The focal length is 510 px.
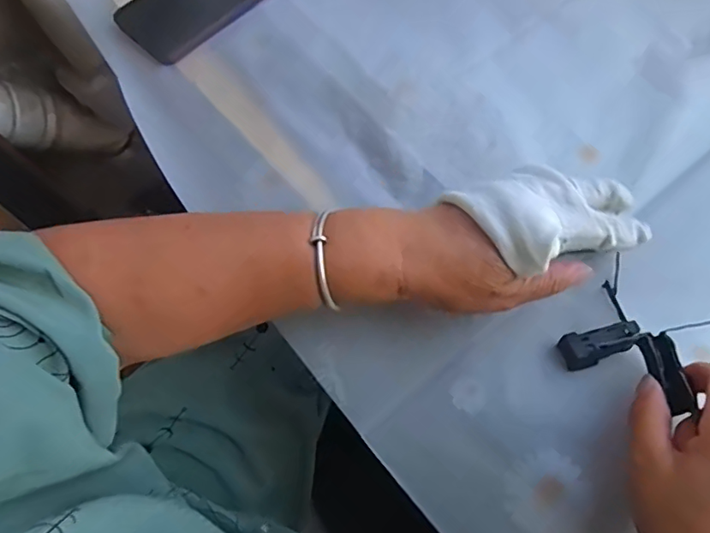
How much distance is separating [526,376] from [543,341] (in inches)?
1.09

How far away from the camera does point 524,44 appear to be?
42.8 cm

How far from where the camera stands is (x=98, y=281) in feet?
0.91

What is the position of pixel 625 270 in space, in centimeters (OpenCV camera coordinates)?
(18.8, 0.3, 33.6)

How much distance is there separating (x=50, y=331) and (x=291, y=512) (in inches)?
11.45

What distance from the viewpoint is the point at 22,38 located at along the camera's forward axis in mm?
629

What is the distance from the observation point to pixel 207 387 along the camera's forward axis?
416mm

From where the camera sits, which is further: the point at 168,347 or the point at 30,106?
the point at 30,106

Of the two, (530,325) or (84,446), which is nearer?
(84,446)

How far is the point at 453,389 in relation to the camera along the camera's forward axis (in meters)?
0.31

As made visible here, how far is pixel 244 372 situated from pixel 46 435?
195 millimetres

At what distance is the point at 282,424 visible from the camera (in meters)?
0.43

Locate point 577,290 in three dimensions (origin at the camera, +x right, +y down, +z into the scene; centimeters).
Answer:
(15.4, 1.7, 33.7)

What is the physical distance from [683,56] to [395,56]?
0.25m

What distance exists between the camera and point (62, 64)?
2.186 feet

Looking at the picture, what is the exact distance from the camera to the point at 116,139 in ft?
2.35

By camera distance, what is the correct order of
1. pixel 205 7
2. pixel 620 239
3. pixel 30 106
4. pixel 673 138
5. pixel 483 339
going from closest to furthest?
pixel 620 239 < pixel 483 339 < pixel 673 138 < pixel 205 7 < pixel 30 106

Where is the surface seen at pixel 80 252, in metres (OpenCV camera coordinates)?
(-0.139, -0.007, 0.280)

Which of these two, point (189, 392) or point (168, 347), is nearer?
point (168, 347)

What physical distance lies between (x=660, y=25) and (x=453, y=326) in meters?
0.34

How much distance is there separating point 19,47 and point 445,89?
0.52m

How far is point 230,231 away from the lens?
29.9cm

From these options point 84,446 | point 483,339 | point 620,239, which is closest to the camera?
point 84,446
